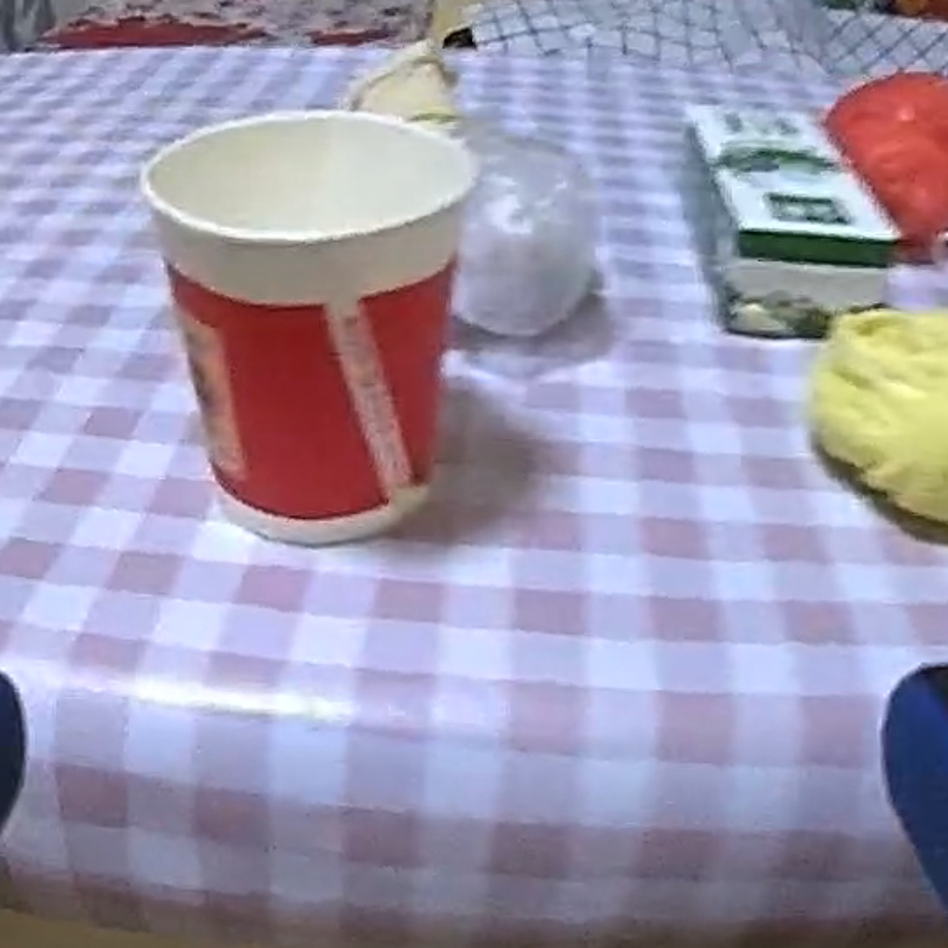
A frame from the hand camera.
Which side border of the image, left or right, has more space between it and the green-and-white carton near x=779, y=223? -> Left.
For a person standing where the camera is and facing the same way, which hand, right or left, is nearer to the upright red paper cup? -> Left.
